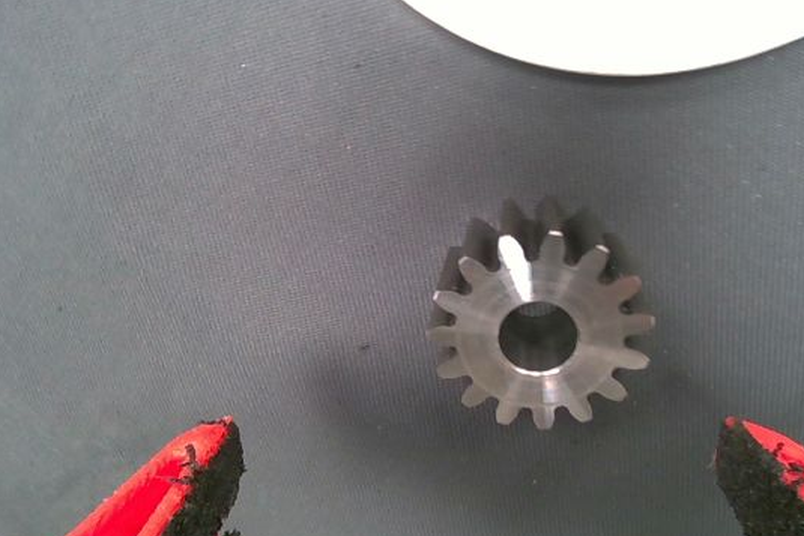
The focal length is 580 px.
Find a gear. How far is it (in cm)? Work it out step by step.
Location: (534, 322)
Endpoints: (466, 240), (593, 392)
Apparent size = √((593 - 466)² + (392 - 240)²) = 198 px
True size ≈ 4.1 cm
Depth = focal length · true size / apparent size = 580 · 4.1 / 198 = 12.0 cm
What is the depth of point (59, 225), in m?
0.138
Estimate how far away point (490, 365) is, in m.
0.119
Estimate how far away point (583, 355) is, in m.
0.115
